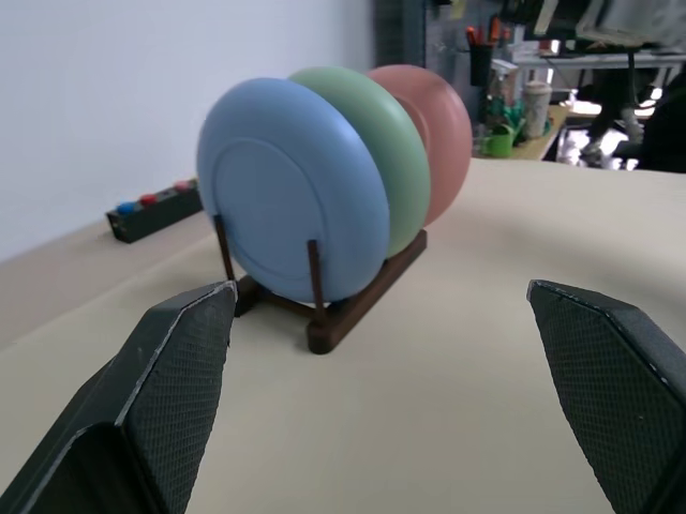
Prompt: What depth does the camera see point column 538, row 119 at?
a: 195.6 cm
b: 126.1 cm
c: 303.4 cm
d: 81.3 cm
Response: b

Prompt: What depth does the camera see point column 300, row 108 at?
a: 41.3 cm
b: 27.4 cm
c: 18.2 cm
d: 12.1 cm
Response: b

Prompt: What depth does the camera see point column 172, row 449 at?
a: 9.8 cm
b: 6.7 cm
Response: b

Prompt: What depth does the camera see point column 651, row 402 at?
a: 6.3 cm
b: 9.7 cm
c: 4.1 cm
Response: a

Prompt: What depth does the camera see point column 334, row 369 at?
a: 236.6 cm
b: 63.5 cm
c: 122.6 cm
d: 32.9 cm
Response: d

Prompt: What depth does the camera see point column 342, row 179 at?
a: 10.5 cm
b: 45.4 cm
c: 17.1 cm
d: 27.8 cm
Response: d

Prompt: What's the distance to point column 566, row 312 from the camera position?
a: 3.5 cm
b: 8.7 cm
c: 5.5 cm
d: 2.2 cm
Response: b

